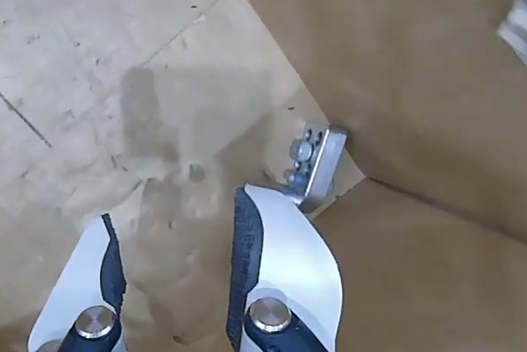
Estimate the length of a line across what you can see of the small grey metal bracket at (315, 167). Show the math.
True span ~ 2.3 cm
Edges: (292, 160), (334, 174)
Span in pixels = sqrt((334 - 292)**2 + (174 - 160)**2) = 44 px
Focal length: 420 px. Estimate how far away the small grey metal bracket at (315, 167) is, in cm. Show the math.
Depth = focal length * true span / span in pixels = 420 * 2.3 / 44 = 22.0 cm
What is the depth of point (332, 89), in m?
0.187
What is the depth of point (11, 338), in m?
0.215
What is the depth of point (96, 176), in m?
0.203
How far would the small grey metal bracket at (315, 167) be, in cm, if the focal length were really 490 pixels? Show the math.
Depth = focal length * true span / span in pixels = 490 * 2.3 / 44 = 25.6 cm
